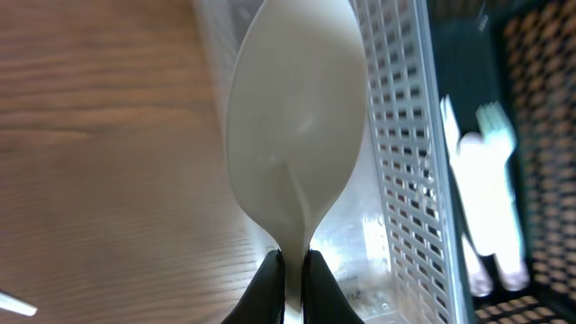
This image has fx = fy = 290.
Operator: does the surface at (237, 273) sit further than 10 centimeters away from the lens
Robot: yes
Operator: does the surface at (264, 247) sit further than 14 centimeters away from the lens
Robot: yes
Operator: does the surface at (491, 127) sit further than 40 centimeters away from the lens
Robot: no
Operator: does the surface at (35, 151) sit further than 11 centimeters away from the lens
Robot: yes
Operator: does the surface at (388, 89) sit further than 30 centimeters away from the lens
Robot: no
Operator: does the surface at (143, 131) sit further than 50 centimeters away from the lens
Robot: no
